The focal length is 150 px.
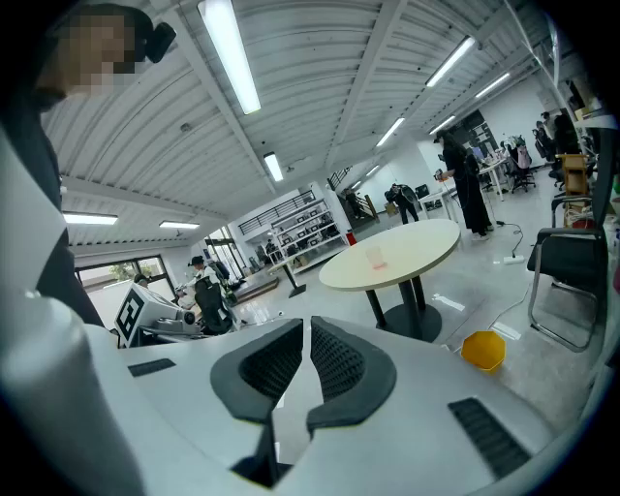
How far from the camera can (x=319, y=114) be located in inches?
85.19

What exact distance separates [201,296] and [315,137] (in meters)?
3.709

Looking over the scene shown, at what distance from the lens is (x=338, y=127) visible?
270.4cm

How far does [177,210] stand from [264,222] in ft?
9.524

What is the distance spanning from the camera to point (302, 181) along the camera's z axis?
4568mm

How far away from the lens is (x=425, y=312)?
1.010 m

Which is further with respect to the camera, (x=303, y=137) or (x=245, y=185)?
(x=245, y=185)

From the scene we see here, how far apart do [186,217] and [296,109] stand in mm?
3564

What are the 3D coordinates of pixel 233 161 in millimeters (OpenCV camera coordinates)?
(-1392, -1565, 2391)

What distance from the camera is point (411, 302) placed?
742 mm

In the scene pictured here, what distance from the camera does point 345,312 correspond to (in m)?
1.712

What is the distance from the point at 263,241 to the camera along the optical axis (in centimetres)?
530.1

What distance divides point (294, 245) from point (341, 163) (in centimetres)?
323.9

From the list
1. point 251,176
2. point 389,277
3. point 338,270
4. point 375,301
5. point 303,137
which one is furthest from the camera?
point 251,176

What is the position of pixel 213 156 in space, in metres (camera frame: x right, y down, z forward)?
(-1.566, -1.460, 1.983)

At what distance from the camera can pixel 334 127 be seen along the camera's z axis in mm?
2708

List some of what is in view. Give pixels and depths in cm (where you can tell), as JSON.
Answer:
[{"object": "cup", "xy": [376, 255], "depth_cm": 67.0}, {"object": "bin", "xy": [482, 351]}]

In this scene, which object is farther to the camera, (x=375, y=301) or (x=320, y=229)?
(x=320, y=229)
